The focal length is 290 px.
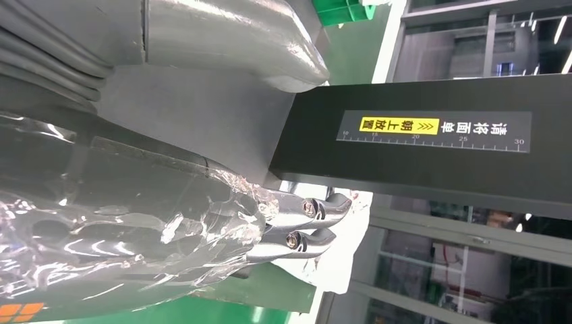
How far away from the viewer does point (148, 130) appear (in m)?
0.272

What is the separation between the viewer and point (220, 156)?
1.142ft

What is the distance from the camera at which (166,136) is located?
0.945 feet
